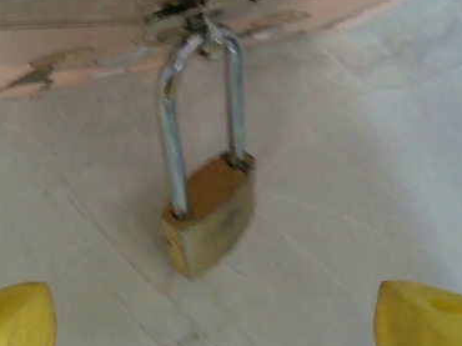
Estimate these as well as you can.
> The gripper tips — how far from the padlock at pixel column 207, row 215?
Something like 3.2 cm.
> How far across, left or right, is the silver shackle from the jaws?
I'd say 0.3 cm to the left.
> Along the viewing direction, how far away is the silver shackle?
It's about 9.3 cm away.
